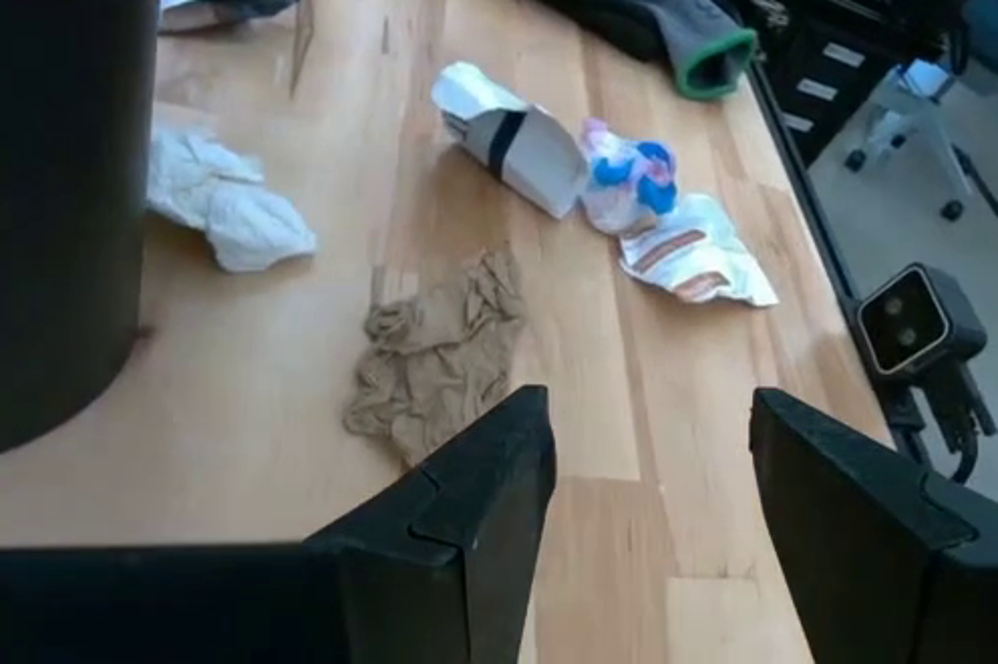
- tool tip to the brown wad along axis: 0.120 m
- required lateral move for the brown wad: Left
